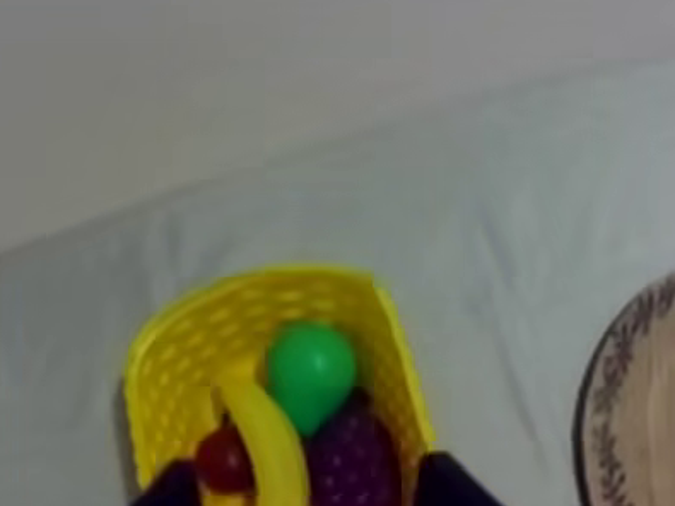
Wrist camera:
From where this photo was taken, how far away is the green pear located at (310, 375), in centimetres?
About 47.1 cm.

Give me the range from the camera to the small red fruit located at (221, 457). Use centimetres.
About 47.3 cm.

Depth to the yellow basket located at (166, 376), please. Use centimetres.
About 46.2 cm.

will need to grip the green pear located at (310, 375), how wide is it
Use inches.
About 2.8 in.

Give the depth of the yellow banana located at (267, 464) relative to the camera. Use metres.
About 0.456 m.

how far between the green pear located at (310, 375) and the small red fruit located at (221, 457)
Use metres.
About 0.090 m.

